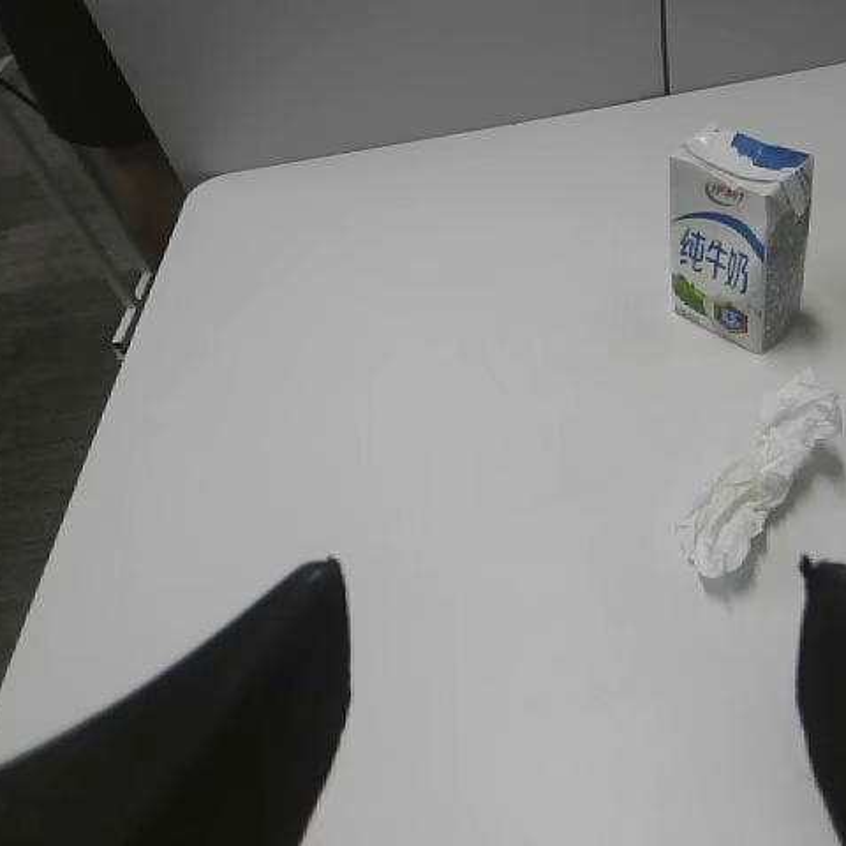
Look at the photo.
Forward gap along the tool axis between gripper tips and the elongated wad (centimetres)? 24.8 cm
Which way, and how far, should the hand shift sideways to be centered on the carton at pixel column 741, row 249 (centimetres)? Right 8.9 cm
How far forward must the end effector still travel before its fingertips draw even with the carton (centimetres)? 32.3 cm
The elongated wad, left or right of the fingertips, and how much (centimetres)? Right 8.9 cm
